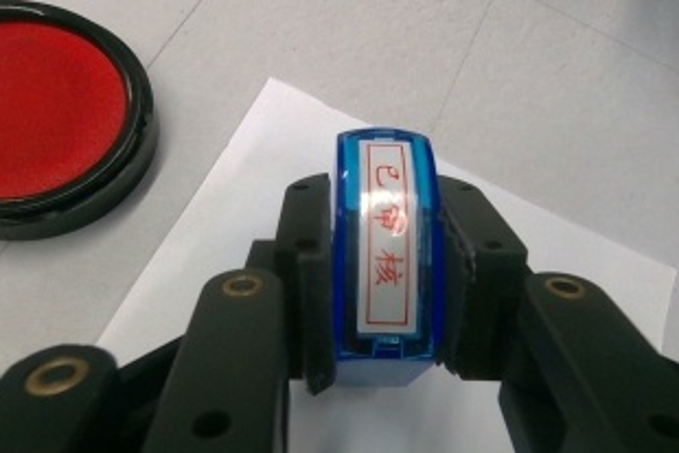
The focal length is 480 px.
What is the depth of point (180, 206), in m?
0.137
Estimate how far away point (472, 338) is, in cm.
9.0
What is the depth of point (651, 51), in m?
0.193
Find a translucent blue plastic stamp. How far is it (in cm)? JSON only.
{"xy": [386, 230], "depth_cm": 9.7}
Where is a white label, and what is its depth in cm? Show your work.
Location: (386, 289)
Edges: (387, 143), (387, 333)
Size in the image = 333 - 143 = 190 px
Real size: about 4.2 cm
Distance = focal length * real size / size in the image = 480 * 4.2 / 190 = 10.6 cm
